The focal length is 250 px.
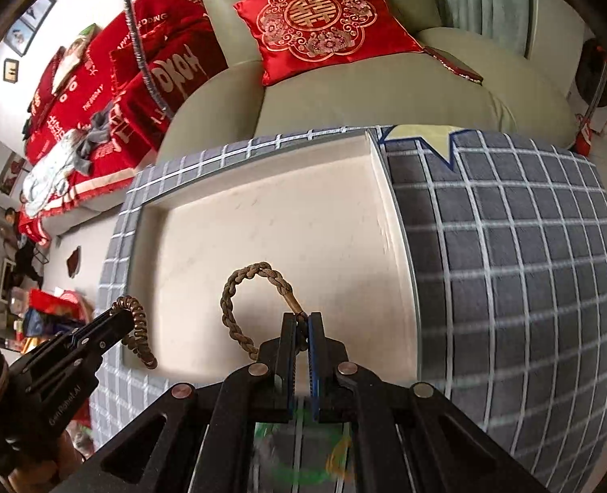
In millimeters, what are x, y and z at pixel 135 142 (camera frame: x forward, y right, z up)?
(630, -551, 356)

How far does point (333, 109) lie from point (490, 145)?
0.972 ft

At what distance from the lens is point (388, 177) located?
18.1cm

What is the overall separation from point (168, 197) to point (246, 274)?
0.202 m

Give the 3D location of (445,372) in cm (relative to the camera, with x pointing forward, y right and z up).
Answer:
(14.7, 10.8, -9.4)

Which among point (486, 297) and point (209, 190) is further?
point (209, 190)

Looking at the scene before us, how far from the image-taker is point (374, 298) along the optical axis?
0.600 feet

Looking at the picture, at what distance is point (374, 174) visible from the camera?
0.221 metres

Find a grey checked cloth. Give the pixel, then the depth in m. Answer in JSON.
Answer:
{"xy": [507, 266], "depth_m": 0.157}

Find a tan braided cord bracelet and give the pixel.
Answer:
(242, 302)

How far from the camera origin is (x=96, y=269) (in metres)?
1.229

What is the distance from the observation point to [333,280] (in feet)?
0.646

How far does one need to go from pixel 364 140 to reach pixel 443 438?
227 mm

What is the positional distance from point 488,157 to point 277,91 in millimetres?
492

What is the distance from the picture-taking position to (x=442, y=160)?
209mm

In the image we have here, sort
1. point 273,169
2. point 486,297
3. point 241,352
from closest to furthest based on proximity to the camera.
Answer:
point 486,297, point 241,352, point 273,169

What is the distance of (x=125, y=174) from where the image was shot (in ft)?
2.614

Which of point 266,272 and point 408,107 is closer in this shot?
point 266,272

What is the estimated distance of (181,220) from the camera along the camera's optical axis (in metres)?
0.277
